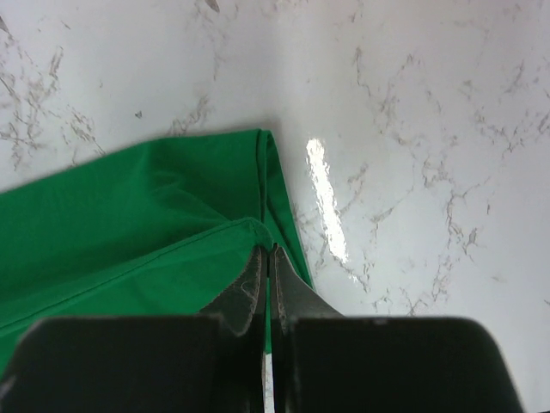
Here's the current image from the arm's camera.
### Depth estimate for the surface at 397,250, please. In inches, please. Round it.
Roughly 9 in.

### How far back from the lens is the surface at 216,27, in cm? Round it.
Roughly 20 cm.

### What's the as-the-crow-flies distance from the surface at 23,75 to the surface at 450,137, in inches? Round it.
Roughly 11 in.

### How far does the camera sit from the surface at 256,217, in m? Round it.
Roughly 0.22 m.

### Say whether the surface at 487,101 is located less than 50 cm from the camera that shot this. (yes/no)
Yes.

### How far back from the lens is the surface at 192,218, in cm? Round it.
Roughly 23 cm.

